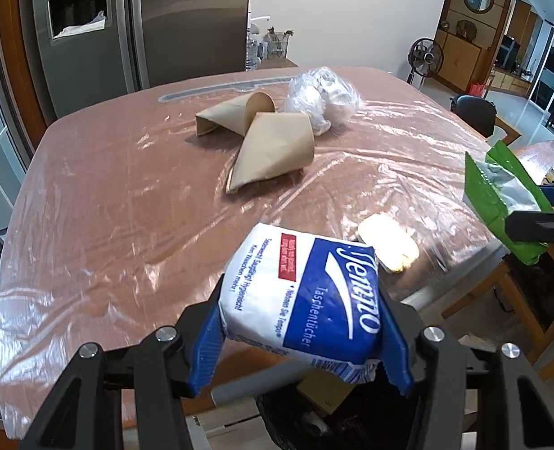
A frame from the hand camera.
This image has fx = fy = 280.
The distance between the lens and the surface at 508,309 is 98.6 centimeters.
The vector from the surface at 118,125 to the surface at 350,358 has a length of 38.1 centimeters.
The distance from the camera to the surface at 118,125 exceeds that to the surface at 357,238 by 10.9 centimeters.
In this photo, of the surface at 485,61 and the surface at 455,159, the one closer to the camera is the surface at 455,159.
